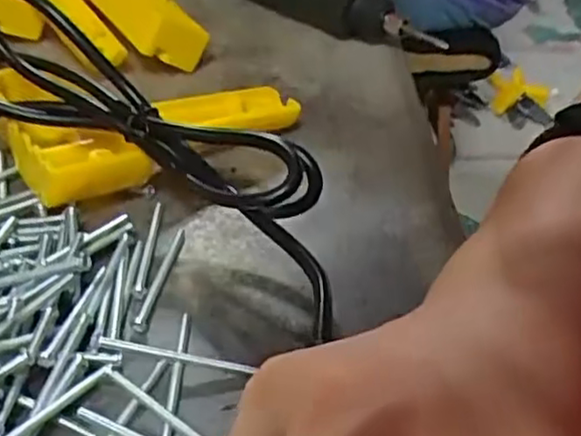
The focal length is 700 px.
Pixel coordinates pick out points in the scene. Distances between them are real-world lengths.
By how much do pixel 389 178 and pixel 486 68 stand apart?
0.905 metres

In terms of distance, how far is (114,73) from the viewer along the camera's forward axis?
0.312 metres

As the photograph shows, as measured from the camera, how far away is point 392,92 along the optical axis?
1.425 feet

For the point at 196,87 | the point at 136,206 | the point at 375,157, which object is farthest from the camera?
the point at 196,87

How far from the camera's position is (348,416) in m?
0.132

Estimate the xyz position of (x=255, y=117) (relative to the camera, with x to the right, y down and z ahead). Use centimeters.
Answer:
(-1.8, -5.3, 37.2)

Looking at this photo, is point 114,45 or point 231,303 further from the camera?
point 114,45

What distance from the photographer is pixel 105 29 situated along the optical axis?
416 mm

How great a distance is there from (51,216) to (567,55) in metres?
2.351

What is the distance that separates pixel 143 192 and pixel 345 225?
0.098 m

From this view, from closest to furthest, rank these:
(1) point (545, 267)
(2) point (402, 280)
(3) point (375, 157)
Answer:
(1) point (545, 267) → (2) point (402, 280) → (3) point (375, 157)

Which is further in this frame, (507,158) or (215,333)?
(507,158)

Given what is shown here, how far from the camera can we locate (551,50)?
2283mm

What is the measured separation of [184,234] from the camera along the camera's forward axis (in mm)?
313

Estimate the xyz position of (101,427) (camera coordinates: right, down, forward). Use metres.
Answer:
(-0.063, 0.070, 0.233)

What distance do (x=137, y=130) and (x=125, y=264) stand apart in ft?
0.192

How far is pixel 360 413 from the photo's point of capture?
0.432 ft

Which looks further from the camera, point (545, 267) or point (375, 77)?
point (375, 77)

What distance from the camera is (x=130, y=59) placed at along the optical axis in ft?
1.390

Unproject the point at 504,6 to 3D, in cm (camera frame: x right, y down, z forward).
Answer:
(37.2, -36.8, 121.3)

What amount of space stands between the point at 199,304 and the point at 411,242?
0.343 feet

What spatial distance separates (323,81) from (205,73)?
73 mm

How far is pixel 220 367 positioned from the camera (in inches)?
10.08
